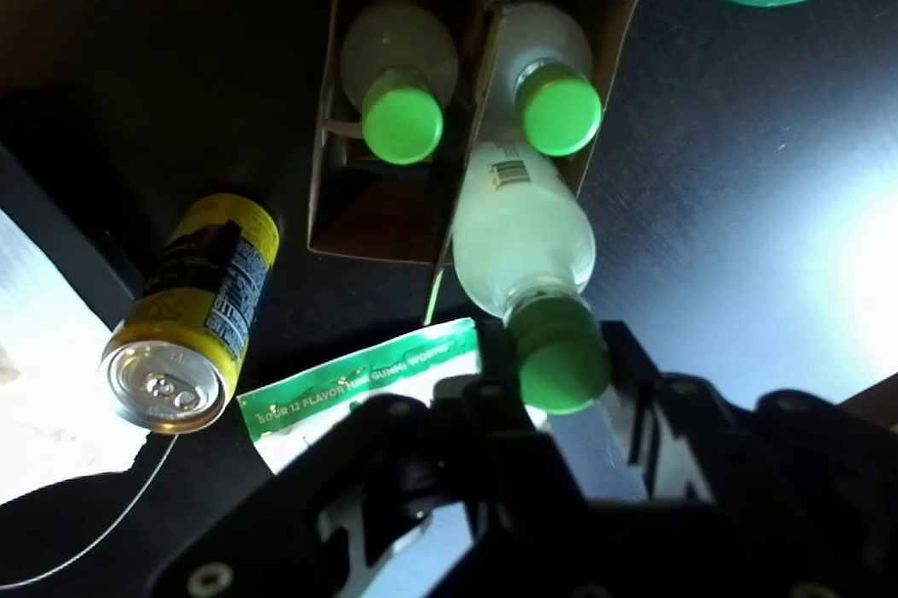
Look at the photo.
> What is the distance between the camera and the yellow can?
(A) 4.6 inches
(B) 7.0 inches
(C) 10.5 inches
(C) 10.5 inches
> I need the width of the yellow can.
(A) 4.2 inches
(B) 2.1 inches
(B) 2.1 inches
